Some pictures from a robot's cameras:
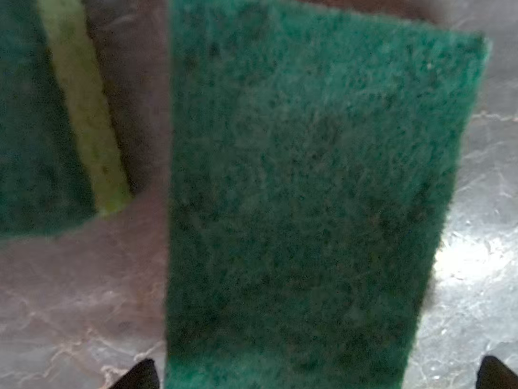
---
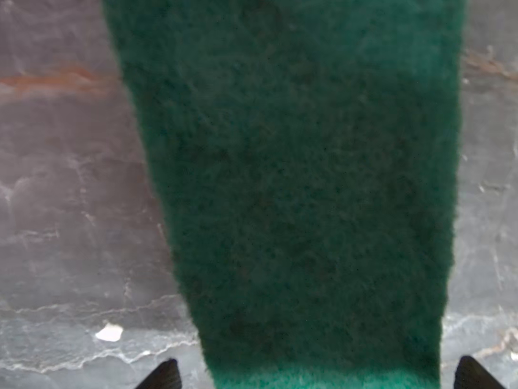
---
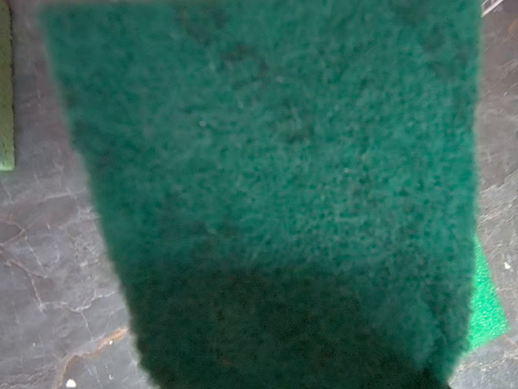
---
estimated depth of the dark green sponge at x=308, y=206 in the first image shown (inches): 3.0
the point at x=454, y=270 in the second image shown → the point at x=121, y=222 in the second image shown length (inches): 4.2
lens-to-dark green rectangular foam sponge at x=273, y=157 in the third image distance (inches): 2.2
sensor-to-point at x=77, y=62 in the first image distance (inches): 3.4
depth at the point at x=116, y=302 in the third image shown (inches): 10.9
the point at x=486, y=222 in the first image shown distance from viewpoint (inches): 3.6
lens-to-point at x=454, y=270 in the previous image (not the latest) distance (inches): 3.9
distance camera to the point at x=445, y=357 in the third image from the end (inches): 4.3
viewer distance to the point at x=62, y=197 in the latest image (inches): 10.9
